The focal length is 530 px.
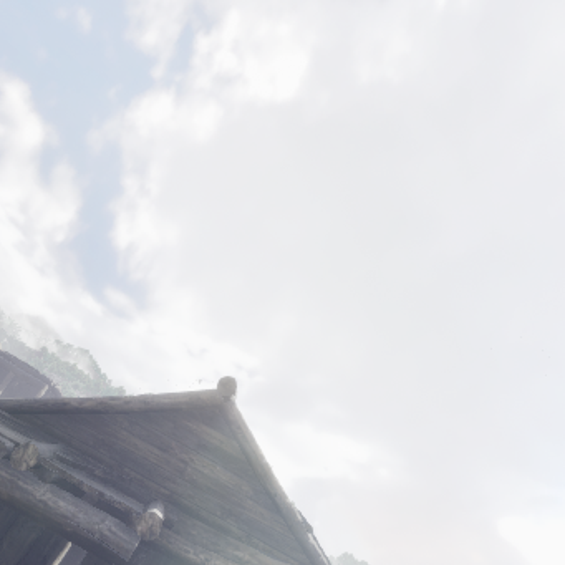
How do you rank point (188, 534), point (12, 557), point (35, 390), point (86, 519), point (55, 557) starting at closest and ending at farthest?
point (86, 519)
point (12, 557)
point (188, 534)
point (55, 557)
point (35, 390)

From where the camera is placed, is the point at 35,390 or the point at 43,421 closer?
the point at 43,421

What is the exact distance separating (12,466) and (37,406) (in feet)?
8.65

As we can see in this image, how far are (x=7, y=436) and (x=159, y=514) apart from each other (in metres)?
2.99

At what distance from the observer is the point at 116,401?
10924 millimetres

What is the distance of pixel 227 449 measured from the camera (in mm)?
11095

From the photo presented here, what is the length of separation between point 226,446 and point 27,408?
4.17 metres

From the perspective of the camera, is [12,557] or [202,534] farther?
[202,534]

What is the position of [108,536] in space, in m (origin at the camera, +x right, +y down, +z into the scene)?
(-2.71, 3.97, 7.93)

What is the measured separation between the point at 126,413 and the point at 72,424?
1115 mm

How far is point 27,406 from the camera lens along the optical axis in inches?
418

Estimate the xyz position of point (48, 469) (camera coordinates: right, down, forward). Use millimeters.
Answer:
(-3795, 3070, 8316)

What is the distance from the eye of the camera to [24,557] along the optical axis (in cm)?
922

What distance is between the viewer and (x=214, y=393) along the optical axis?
37.0 ft

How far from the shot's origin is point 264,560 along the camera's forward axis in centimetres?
1029

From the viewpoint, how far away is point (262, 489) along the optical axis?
10923mm

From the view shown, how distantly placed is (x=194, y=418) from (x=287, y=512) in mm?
2767

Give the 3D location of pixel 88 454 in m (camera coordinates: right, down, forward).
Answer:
(-3.99, 3.58, 10.57)

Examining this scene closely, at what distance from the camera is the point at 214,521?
34.5ft

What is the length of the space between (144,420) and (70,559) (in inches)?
388

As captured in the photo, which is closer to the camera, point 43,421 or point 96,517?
point 96,517

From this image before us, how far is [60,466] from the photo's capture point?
8801 mm

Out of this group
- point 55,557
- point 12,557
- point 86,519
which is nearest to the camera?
point 86,519
